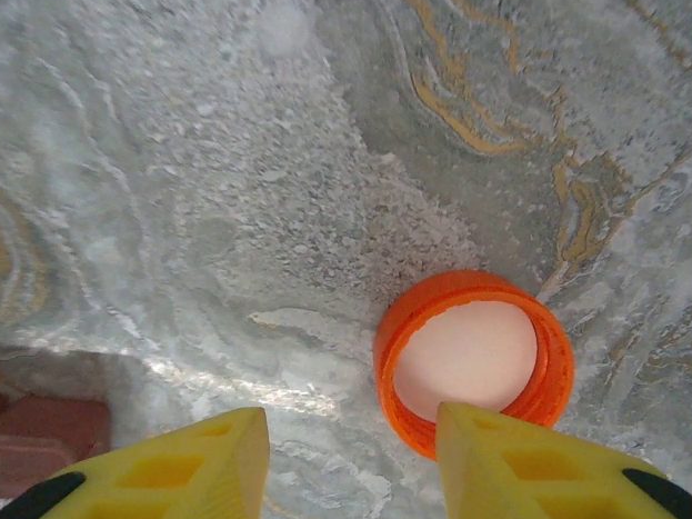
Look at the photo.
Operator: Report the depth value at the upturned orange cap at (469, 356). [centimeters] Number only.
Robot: 12.6
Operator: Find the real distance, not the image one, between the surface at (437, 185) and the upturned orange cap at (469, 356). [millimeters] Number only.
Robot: 51
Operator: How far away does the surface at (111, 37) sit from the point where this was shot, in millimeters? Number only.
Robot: 102
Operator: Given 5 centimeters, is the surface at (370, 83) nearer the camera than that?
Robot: no
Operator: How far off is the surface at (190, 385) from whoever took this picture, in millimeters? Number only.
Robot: 126
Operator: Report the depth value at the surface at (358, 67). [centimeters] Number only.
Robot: 10.6
